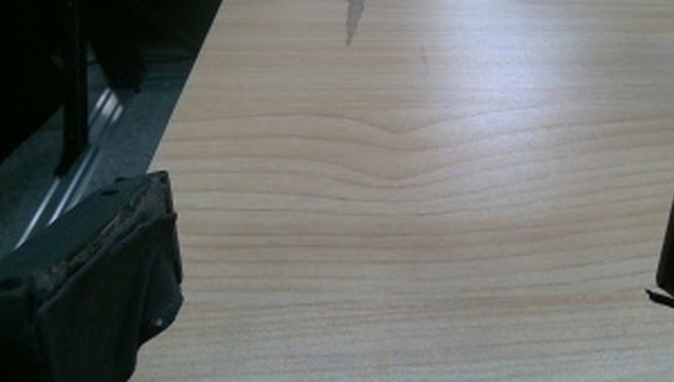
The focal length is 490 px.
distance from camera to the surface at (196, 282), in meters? ~0.14 m
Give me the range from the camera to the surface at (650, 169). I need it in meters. ~0.16 m
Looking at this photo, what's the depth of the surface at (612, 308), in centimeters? ~13 cm
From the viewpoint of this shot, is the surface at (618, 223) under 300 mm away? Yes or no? yes
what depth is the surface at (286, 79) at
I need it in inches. ~8 in
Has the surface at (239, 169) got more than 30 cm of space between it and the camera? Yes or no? no
